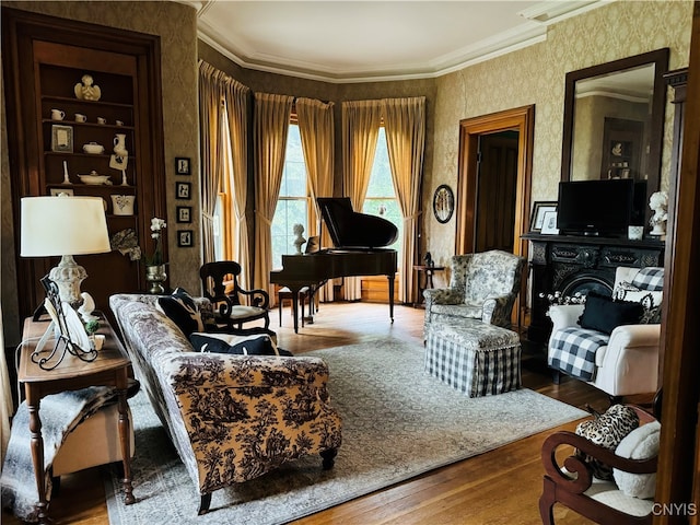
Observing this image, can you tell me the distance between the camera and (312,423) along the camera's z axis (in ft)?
7.84

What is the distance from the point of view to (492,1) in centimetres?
461

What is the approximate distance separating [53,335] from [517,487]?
2652 mm

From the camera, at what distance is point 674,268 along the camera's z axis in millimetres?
855

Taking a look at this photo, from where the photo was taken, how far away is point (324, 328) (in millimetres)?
5699

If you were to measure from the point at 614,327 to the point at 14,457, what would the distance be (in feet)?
12.3

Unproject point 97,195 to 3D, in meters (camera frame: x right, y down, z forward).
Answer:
(-2.39, -0.64, 4.45)

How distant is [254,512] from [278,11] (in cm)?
456

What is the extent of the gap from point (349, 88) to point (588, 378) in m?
5.31

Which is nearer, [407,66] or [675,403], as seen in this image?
[675,403]

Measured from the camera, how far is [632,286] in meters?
3.82

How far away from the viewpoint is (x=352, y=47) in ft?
19.6

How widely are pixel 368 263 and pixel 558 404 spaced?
264cm

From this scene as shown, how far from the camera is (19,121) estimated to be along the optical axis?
3930 millimetres

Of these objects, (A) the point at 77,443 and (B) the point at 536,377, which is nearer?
(A) the point at 77,443

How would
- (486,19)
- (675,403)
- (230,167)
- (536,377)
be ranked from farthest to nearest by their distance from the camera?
(230,167), (486,19), (536,377), (675,403)

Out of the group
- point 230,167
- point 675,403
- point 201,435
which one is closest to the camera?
point 675,403

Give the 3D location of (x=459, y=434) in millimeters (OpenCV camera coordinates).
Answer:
(705, 1105, 3014)

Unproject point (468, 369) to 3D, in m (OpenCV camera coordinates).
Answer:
(0.92, 0.82, 3.63)

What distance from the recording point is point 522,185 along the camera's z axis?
561 cm

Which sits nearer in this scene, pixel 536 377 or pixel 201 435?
pixel 201 435

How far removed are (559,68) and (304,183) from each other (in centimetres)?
361

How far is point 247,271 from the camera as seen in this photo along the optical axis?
6348mm
